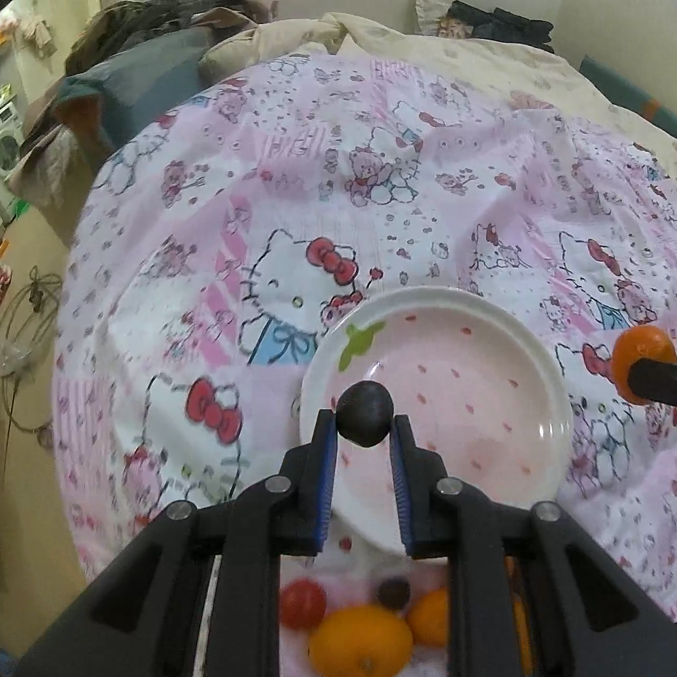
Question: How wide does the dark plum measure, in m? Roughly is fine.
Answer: 0.02 meters

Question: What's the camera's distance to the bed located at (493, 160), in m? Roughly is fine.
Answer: 0.35 meters

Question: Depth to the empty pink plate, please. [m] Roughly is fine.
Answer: 0.23 meters

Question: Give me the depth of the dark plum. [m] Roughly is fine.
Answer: 0.12 meters

